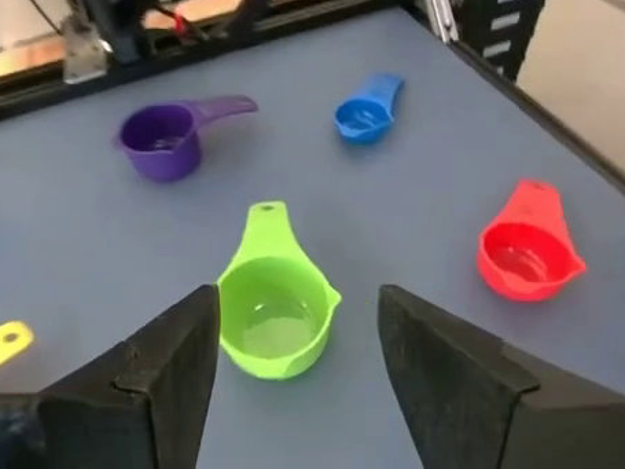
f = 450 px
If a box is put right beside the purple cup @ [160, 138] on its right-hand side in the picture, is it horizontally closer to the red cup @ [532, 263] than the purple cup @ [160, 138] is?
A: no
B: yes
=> B
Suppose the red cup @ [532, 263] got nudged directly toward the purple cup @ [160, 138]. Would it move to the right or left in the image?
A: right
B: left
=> B
